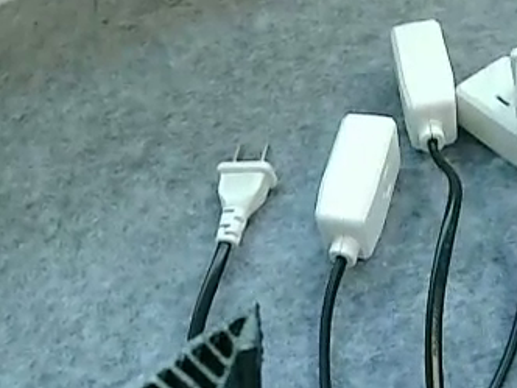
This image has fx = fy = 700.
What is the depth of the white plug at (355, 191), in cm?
26.6
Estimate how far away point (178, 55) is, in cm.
35.3
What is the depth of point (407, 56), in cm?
27.9
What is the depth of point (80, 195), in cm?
30.8
